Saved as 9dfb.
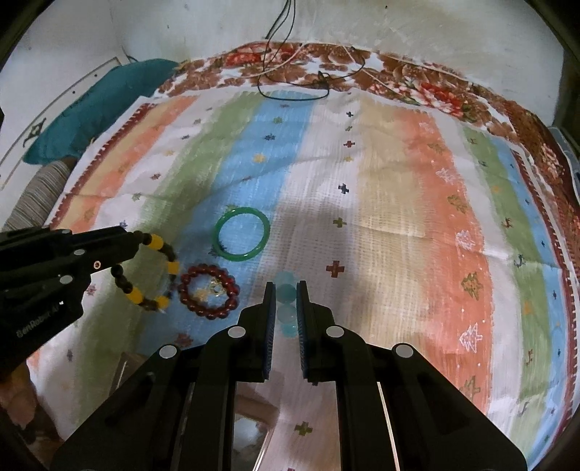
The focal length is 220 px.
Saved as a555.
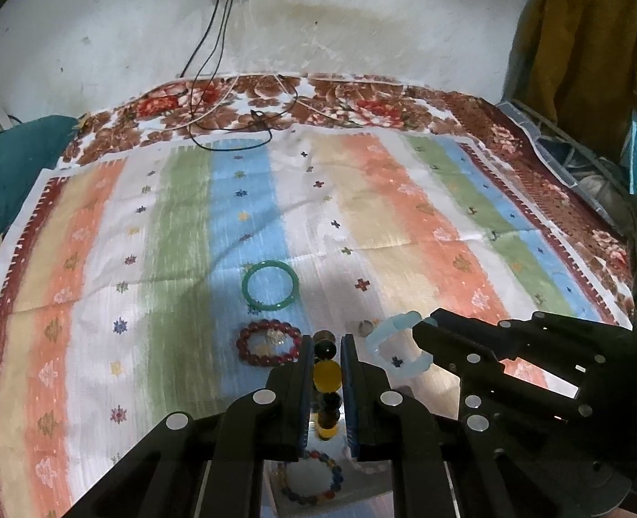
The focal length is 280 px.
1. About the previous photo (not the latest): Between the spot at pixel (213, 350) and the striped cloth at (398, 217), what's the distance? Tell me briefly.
They're about 269 mm apart.
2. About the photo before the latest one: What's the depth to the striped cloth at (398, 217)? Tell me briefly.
The depth is 266 mm.
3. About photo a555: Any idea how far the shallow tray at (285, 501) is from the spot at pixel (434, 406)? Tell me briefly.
I'd say 192 mm.
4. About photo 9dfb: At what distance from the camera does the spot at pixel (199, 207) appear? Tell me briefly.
Roughly 298 mm from the viewpoint.
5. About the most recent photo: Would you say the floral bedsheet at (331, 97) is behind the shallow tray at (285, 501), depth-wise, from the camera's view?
Yes
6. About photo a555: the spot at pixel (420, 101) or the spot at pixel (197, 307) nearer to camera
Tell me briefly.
The spot at pixel (197, 307), by the look of it.
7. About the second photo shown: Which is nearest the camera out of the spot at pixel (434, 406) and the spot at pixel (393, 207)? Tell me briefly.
The spot at pixel (434, 406) sits closer.
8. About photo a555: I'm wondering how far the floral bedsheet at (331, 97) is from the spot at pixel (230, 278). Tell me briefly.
677 mm
